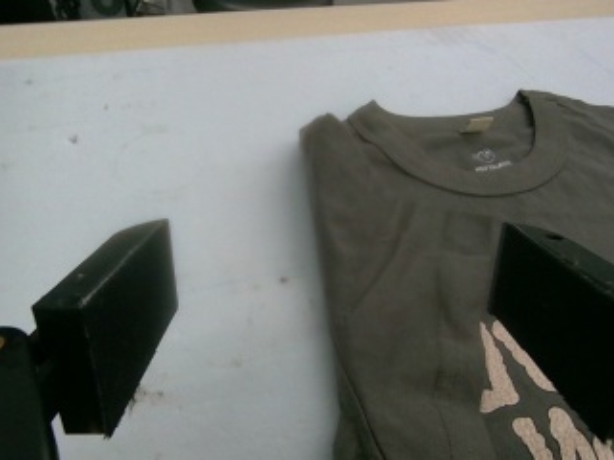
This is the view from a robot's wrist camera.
(1) Who's farther from the camera here, the shirt near (449, 238) or the spot at pixel (455, 64)? Format: JSON
Solution: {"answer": "spot at pixel (455, 64)"}
(2) Checking: how far is the spot at pixel (369, 62) from my camera right now? Give it in millimeters. Format: JSON
Solution: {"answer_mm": 311}
(3) What distance separates the shirt near (449, 238) from the spot at pixel (192, 39)? Give it in millimeters. Format: JSON
Solution: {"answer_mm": 246}
